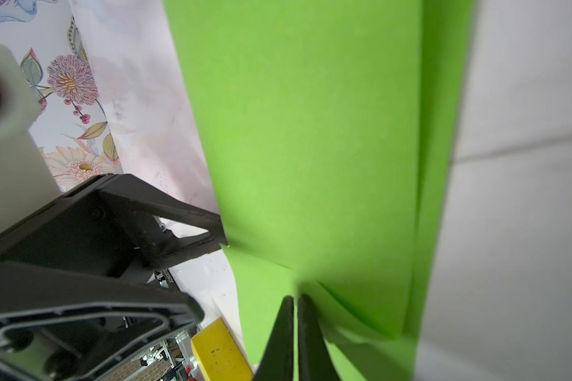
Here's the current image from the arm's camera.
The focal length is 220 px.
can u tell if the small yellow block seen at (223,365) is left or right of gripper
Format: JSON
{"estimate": "left"}
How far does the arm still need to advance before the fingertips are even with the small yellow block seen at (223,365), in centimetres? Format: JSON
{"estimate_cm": 4.0}
